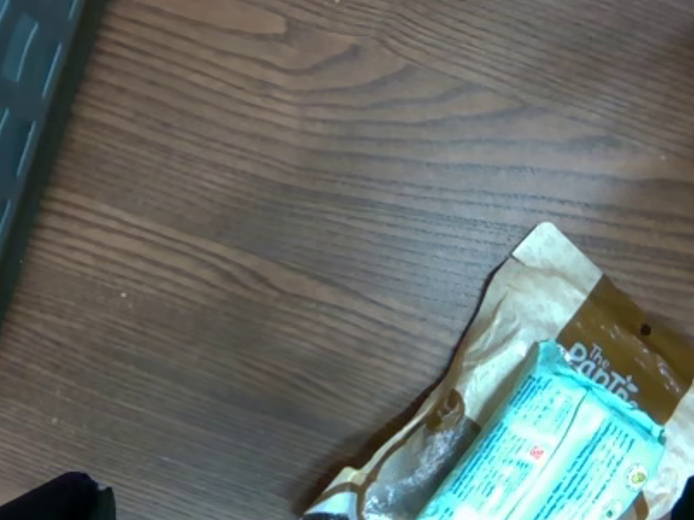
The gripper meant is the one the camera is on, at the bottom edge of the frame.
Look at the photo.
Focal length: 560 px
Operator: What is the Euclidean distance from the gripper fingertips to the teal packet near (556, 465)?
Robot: ~0.182 metres.
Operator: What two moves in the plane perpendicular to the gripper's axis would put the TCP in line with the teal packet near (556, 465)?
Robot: 0.083 metres to the right / 0.102 metres down.
